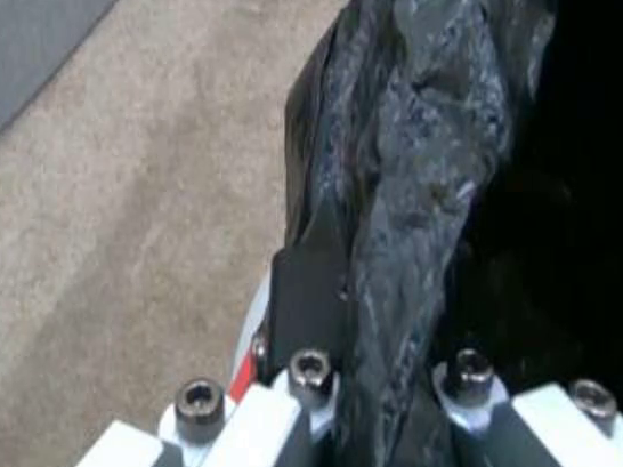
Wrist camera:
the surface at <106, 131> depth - 22 in
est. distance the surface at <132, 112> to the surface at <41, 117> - 4 in
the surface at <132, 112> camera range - 23 in
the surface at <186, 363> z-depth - 18 in
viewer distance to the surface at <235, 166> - 23 in
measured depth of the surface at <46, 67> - 23 in
